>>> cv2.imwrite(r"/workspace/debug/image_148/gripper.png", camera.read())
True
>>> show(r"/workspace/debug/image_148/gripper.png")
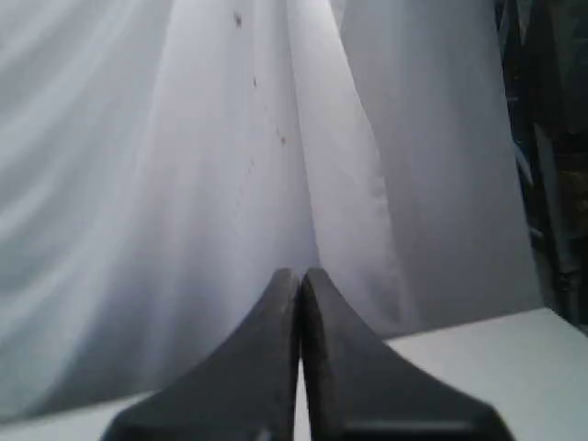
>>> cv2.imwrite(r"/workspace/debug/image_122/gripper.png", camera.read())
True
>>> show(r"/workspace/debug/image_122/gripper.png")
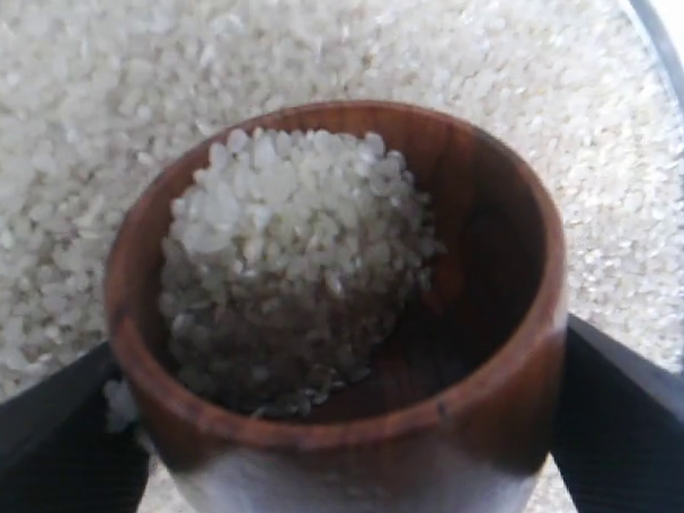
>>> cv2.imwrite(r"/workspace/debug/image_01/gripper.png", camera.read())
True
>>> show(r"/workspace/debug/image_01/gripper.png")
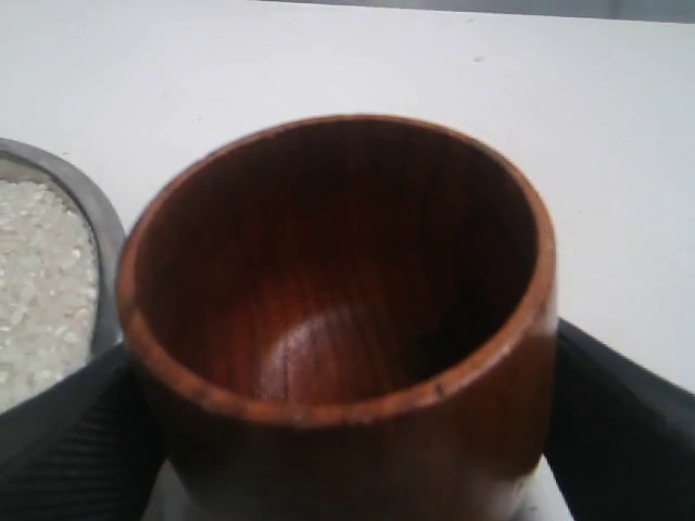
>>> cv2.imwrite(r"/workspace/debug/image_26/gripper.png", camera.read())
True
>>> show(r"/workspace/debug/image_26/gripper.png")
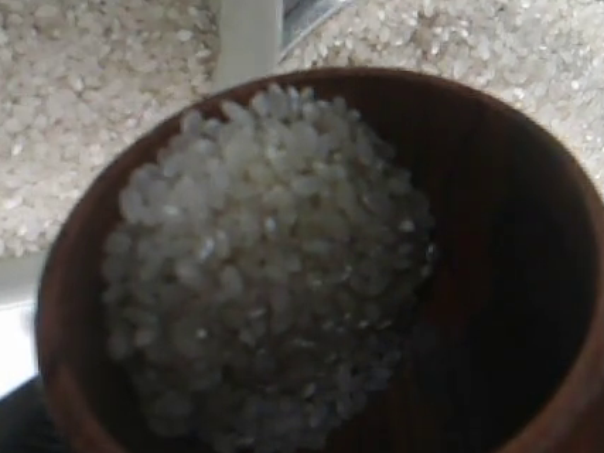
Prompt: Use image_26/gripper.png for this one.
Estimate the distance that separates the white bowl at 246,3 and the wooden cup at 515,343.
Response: Roughly 9.7 cm

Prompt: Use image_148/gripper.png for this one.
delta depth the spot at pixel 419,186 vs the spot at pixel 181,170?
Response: Roughly 18.3 cm

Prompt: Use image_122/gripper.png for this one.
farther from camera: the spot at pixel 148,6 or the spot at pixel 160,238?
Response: The spot at pixel 148,6

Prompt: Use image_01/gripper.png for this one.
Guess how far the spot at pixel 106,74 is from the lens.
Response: Roughly 29.0 cm

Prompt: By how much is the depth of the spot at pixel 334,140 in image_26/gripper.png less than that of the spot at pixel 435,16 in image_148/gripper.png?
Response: 74.7 cm

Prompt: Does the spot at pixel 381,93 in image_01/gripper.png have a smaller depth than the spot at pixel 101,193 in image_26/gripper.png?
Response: No

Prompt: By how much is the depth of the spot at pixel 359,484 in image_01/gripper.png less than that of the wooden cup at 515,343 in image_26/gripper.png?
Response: 5.0 cm

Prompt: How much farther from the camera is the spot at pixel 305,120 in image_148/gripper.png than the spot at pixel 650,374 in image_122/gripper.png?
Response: 72.5 cm

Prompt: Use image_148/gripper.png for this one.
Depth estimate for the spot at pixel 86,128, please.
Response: Roughly 63.8 cm

